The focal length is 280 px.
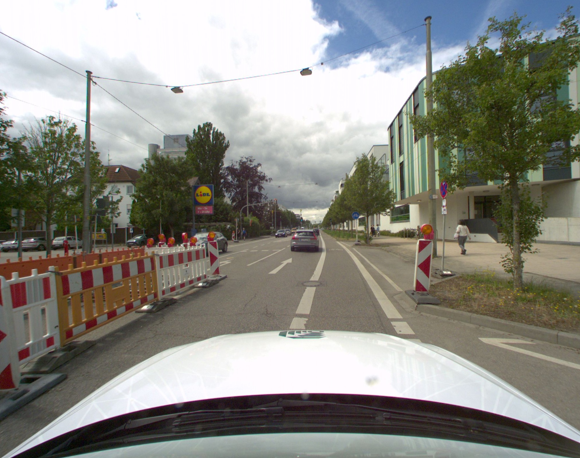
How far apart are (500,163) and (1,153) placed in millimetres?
18656

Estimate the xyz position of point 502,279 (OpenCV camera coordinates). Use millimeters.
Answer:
(4360, 1028, 5557)

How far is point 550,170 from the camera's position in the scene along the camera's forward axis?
49.8 feet

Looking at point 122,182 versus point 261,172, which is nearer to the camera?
point 122,182

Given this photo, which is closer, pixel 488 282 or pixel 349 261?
pixel 488 282

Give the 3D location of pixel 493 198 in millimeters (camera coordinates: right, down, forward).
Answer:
(16528, -2434, 22005)

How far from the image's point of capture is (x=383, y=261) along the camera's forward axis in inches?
468

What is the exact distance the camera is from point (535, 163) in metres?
5.13

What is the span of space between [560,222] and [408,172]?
1037cm

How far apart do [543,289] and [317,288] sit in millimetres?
4368

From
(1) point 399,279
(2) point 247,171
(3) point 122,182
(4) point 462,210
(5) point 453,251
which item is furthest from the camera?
(2) point 247,171

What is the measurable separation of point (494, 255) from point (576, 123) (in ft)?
25.4

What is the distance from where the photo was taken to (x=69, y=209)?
1550cm

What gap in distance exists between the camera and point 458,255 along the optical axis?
11.8m

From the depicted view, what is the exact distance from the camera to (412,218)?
3158 cm

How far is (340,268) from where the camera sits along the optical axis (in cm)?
989

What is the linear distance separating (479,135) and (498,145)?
0.57 meters

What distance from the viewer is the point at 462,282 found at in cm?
639

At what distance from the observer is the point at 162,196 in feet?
99.5

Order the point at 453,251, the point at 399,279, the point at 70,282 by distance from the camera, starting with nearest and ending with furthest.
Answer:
the point at 70,282
the point at 399,279
the point at 453,251

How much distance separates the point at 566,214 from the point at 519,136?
49.3 feet

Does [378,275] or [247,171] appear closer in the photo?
[378,275]

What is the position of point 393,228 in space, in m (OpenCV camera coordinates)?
(15.04, -0.09, 39.61)
